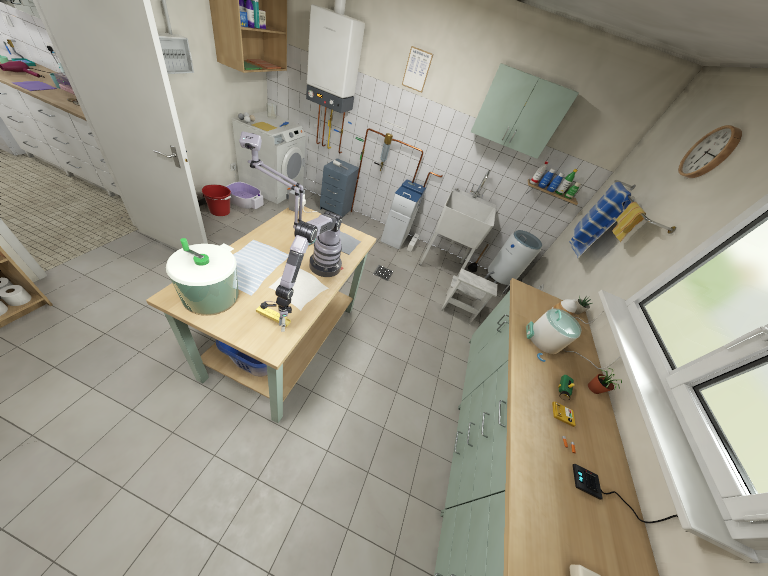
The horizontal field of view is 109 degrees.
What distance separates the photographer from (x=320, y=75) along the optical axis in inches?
111.61

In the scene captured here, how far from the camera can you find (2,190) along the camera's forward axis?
264.1 centimetres

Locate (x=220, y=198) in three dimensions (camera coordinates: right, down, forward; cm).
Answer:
(-179.7, -98.4, 301.7)

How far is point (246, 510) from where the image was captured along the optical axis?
154.0 centimetres

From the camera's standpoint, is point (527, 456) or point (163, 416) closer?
point (527, 456)

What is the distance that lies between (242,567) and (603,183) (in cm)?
411.5

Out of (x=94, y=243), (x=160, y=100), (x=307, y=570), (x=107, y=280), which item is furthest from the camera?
(x=94, y=243)

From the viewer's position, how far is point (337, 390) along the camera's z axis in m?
2.137

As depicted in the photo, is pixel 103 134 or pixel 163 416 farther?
pixel 103 134

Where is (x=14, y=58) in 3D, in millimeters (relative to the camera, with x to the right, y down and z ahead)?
(-3601, -2237, 2675)

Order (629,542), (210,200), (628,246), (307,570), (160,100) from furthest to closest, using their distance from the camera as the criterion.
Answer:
(210,200)
(628,246)
(160,100)
(307,570)
(629,542)

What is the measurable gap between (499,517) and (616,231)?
203.8cm

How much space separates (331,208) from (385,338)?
2.045 m

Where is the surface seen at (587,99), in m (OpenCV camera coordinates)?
(1.835, -1.699, 2.474)

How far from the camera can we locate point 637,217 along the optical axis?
6.177 feet

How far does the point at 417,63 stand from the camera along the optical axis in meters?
2.729

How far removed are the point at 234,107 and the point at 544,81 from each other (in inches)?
123.96

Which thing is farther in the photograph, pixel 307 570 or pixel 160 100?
pixel 160 100

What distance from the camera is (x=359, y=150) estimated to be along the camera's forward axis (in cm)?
346.6

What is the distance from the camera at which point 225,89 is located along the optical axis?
289.8 centimetres

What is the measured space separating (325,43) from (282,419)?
3.361 meters

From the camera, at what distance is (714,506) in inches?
37.14

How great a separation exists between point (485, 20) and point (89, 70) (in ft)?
9.852
